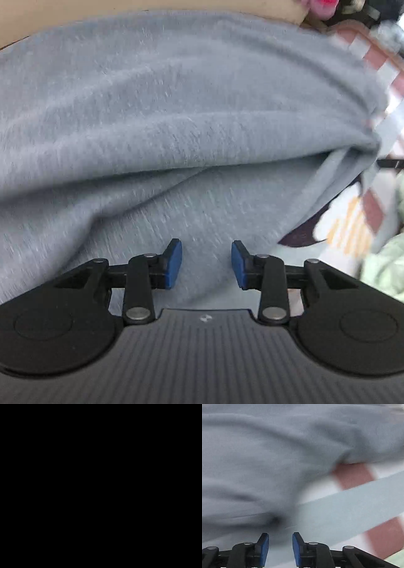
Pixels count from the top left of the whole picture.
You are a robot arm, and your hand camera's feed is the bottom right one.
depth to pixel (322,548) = 9.2 centimetres
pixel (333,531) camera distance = 18.2 centimetres
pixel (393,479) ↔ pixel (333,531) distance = 12.6 centimetres
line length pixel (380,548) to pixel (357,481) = 9.5 centimetres
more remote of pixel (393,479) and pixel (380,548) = pixel (393,479)
